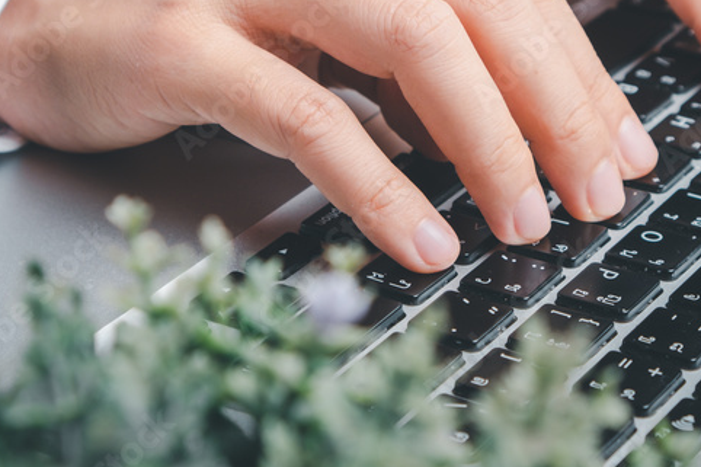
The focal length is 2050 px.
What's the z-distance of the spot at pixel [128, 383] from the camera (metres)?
Approx. 0.225 m
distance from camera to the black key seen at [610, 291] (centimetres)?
Approx. 31.7 cm
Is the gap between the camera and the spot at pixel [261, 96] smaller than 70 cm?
Yes
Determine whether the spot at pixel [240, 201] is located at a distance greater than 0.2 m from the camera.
Yes
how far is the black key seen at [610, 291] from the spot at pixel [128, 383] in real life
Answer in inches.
Approx. 4.4 in
